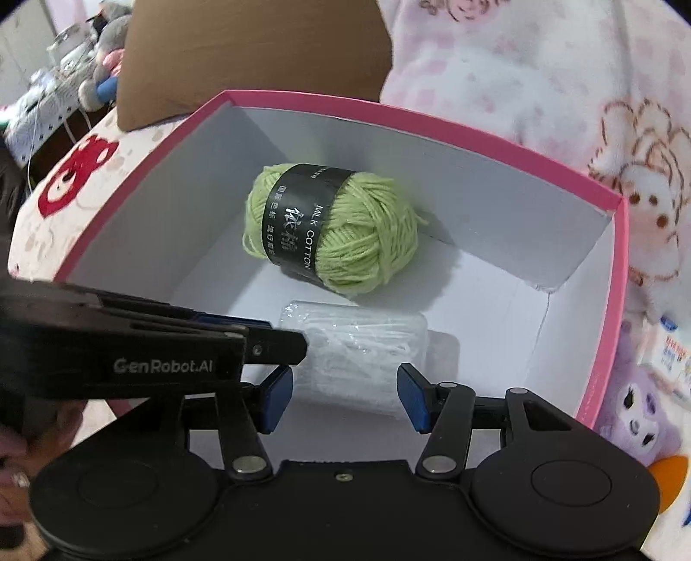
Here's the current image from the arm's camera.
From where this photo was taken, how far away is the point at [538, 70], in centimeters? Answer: 13.4 centimeters
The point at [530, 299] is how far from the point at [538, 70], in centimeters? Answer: 15.7 centimeters
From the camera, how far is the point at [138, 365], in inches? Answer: 2.9 inches
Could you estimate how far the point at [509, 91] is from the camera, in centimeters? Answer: 14.9 centimeters
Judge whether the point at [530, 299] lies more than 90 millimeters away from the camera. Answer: yes
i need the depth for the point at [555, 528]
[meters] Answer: 0.034 meters
